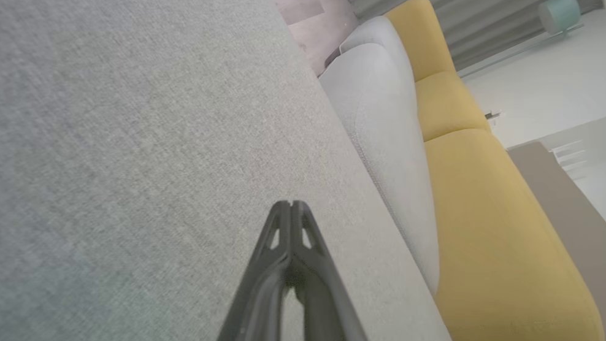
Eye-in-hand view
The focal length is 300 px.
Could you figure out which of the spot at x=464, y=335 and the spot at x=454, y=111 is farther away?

Out of the spot at x=464, y=335 and the spot at x=454, y=111, the one further from the camera is the spot at x=454, y=111.

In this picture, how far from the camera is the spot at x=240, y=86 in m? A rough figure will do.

Seen from the camera, the spot at x=240, y=86 lies at a depth of 0.2 m.

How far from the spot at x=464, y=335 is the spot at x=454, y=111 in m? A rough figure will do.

The 3D distance between the spot at x=454, y=111 and the spot at x=464, y=335 comes to 1.4 m.

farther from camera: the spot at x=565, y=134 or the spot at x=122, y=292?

Of the spot at x=565, y=134 and the spot at x=122, y=292, the one with the larger depth is the spot at x=565, y=134.

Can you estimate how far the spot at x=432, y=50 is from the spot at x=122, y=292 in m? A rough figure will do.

Between the spot at x=122, y=292 and the spot at x=432, y=50, the distance is 2.9 m.

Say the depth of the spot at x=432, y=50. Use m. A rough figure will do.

The camera sees the spot at x=432, y=50 at a depth of 2.6 m.

